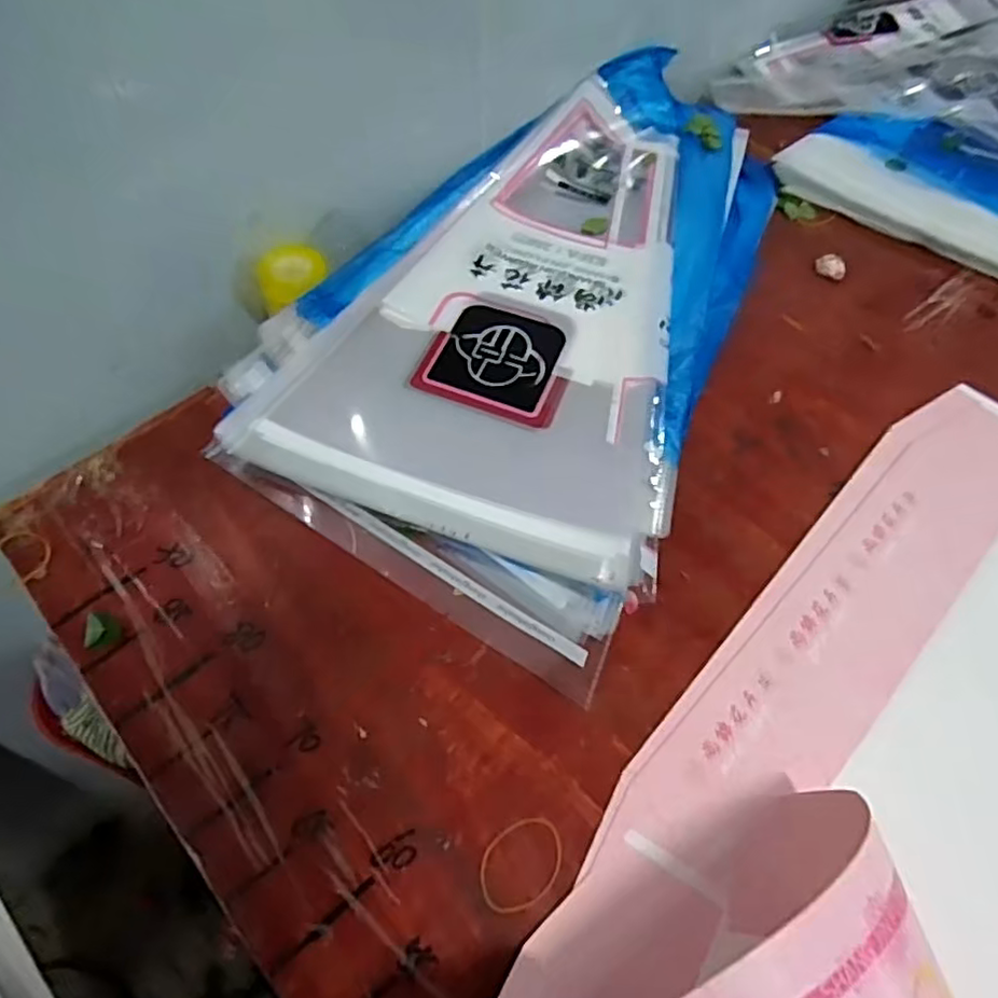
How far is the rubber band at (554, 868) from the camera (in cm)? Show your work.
Edge pixels: (520, 819), (520, 913)
Physical size ≈ 6.1 cm
Size in pixels = 913 − 819 = 94 px
Focal length ≈ 690 px
Depth = focal length × physical size / size in pixels = 690 × 6.1 / 94 = 44.8 cm
